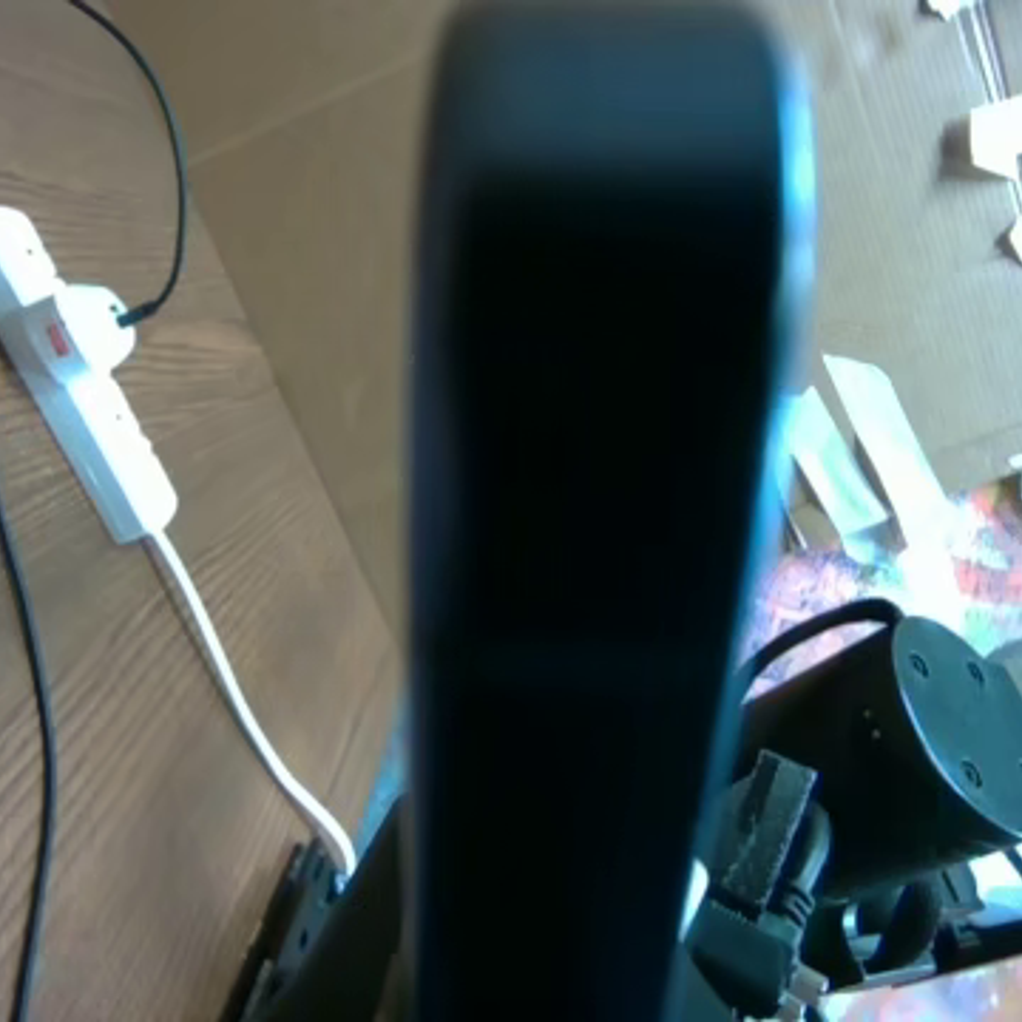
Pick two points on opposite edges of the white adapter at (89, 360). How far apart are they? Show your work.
True size ~ 6.6 cm
Opposite edges: (33, 393), (134, 335)
Apparent size = sqrt((134 - 33)**2 + (393 - 335)**2) = 116 px
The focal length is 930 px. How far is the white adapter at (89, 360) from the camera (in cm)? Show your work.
Depth = focal length * true size / apparent size = 930 * 6.6 / 116 = 52.9 cm
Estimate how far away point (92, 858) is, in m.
0.441
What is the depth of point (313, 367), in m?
0.957
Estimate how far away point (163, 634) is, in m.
0.576
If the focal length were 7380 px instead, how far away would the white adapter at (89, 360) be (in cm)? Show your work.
Depth = focal length * true size / apparent size = 7380 * 6.6 / 116 = 419.9 cm
